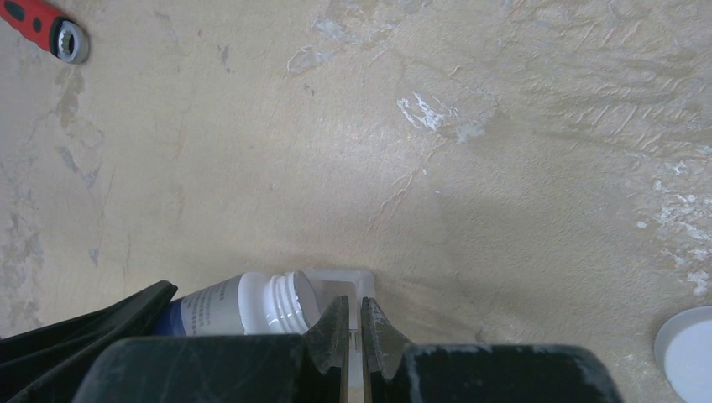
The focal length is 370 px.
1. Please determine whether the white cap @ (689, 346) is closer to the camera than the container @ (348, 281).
yes
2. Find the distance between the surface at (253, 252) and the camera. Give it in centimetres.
24.0
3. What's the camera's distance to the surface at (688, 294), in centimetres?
13.9
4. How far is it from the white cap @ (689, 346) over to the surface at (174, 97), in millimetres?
313
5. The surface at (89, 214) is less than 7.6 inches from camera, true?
no
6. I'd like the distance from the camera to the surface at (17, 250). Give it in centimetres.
40.5
